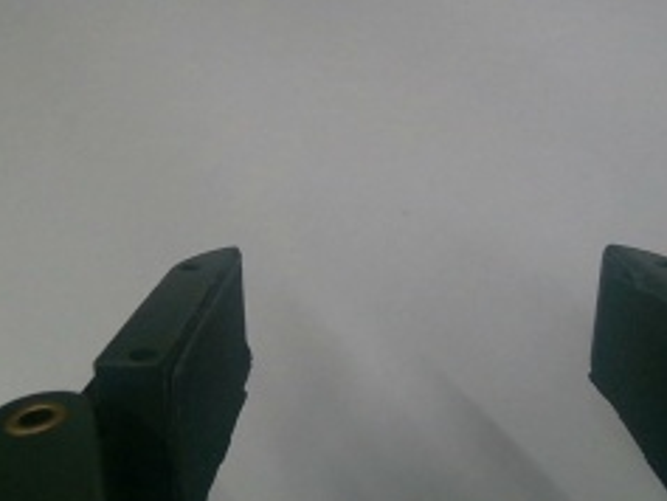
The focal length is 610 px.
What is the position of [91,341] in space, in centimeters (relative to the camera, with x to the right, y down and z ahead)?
(-6.0, 2.3, 15.5)

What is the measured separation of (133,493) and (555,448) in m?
0.088

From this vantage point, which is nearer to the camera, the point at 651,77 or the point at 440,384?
the point at 440,384

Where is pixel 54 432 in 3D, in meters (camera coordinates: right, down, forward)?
(-0.029, 0.019, 0.065)

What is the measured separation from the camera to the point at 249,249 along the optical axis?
6.54 inches

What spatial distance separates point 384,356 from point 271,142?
8.2cm

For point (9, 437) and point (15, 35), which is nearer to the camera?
point (9, 437)

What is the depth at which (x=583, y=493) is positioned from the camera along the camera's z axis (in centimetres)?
11.8

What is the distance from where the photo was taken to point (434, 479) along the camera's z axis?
0.124m

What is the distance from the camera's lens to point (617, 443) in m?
0.123

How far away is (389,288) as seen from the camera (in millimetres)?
153

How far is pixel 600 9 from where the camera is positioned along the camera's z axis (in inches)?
8.35

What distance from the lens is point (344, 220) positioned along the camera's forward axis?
0.550ft

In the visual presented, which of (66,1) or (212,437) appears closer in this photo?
(212,437)

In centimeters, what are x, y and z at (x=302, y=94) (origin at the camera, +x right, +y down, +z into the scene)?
(-1.0, -5.2, 20.3)

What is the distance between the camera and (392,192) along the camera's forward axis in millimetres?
172

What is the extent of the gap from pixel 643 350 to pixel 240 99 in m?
0.157

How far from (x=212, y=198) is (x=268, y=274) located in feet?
0.111

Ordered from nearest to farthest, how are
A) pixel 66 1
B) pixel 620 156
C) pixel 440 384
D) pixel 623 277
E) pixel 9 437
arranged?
pixel 9 437, pixel 623 277, pixel 440 384, pixel 620 156, pixel 66 1

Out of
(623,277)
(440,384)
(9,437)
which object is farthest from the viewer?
(440,384)

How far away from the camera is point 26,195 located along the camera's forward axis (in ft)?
0.621

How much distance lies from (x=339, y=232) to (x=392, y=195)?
0.75 inches

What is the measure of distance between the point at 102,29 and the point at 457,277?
0.576 ft
